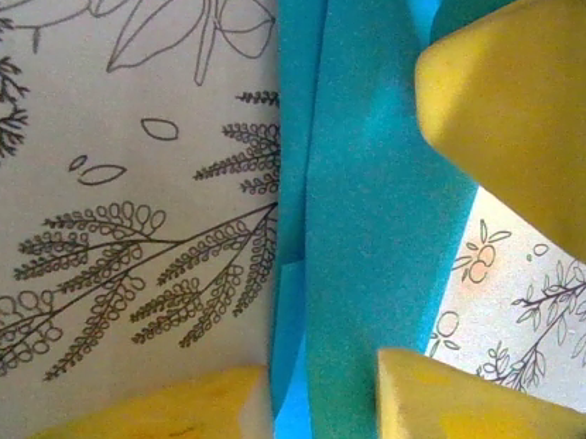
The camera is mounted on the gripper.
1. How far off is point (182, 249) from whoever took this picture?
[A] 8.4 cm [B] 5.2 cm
[A] 8.4 cm
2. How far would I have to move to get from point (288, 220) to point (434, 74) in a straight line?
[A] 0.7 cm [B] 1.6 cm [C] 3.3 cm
[C] 3.3 cm
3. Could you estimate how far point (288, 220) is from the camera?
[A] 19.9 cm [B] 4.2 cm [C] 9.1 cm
[C] 9.1 cm
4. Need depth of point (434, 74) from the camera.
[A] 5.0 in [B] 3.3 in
[B] 3.3 in
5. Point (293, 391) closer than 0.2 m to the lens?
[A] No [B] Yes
[B] Yes
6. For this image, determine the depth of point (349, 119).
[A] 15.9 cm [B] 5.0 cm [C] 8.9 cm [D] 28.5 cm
[C] 8.9 cm
